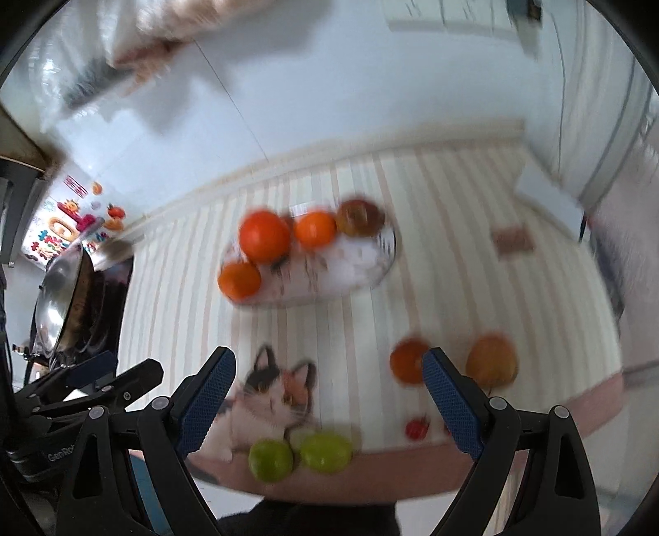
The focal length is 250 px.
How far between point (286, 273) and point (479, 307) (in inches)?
11.16

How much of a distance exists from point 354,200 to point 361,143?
181mm

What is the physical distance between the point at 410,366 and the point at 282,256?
25.4 centimetres

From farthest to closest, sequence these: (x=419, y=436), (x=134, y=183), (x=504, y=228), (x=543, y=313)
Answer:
(x=134, y=183) → (x=504, y=228) → (x=543, y=313) → (x=419, y=436)

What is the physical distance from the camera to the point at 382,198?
40.5 centimetres

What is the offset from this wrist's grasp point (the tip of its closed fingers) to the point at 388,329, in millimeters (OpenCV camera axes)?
(78, 27, 189)

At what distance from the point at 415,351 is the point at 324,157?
0.381m

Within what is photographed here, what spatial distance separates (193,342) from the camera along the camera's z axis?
391 millimetres

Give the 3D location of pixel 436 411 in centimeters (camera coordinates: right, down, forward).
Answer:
(13.2, 15.9, 25.9)

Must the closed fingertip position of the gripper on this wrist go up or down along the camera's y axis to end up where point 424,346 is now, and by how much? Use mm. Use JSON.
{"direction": "down", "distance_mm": 35}

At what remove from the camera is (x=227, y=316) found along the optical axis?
393mm

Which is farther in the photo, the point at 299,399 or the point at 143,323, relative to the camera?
the point at 143,323

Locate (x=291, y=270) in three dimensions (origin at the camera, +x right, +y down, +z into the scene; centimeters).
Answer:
(-5.4, -1.5, 38.5)

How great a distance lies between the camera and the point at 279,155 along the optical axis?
450 mm

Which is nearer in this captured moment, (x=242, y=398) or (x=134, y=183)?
(x=242, y=398)

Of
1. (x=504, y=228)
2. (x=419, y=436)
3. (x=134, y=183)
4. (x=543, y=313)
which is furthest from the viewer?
(x=134, y=183)

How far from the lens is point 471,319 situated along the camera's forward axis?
0.291 metres

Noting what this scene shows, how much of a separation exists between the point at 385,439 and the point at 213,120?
1.810 feet

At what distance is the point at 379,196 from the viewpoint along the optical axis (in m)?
0.408

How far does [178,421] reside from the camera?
61 millimetres

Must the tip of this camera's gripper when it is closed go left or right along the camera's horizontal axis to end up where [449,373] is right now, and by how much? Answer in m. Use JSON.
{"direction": "right", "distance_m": 0.045}

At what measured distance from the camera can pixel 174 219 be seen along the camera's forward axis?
54.7cm

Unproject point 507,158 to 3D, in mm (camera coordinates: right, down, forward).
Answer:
(361, -243, 372)

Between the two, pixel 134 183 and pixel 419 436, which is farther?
pixel 134 183

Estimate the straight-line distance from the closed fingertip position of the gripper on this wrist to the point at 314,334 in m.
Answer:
0.217

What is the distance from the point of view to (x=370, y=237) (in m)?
0.368

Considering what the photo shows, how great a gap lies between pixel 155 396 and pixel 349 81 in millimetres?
651
